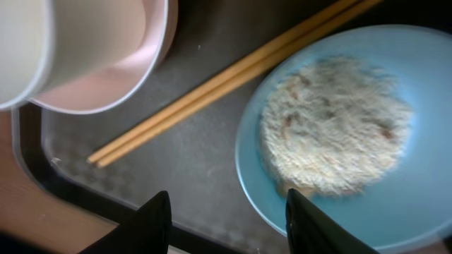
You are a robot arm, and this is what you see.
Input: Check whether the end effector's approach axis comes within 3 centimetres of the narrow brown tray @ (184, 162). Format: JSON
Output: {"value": false}
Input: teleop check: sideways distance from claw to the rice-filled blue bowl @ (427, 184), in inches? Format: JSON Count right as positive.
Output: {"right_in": 5.2}
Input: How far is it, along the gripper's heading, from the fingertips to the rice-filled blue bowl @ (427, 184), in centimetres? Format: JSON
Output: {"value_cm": 4.9}
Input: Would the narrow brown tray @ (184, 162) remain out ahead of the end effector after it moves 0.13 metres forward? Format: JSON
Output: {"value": false}
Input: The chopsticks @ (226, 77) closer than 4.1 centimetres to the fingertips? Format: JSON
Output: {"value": false}
